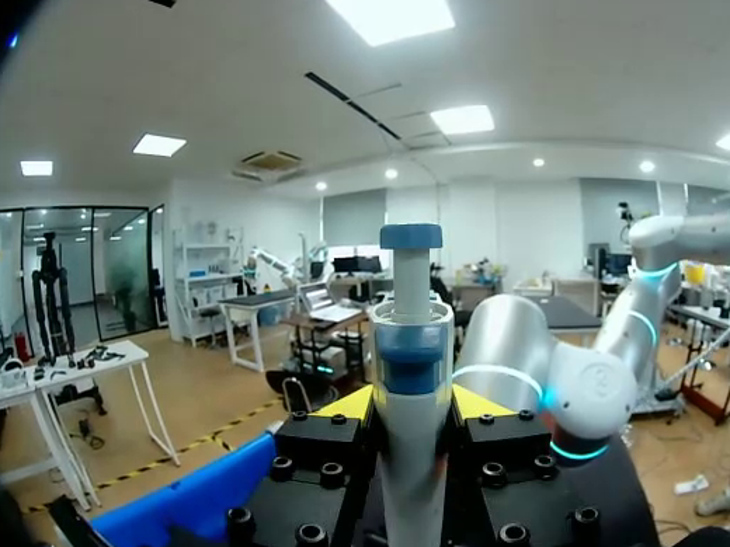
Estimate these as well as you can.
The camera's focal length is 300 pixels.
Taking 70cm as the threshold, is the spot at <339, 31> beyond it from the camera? Yes.
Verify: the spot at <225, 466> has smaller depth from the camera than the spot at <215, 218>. Yes.
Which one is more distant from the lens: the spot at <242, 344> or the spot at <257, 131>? The spot at <242, 344>.
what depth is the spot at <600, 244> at 395cm.
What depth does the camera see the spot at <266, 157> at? 383cm.
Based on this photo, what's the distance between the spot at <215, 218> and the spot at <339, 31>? 398cm.
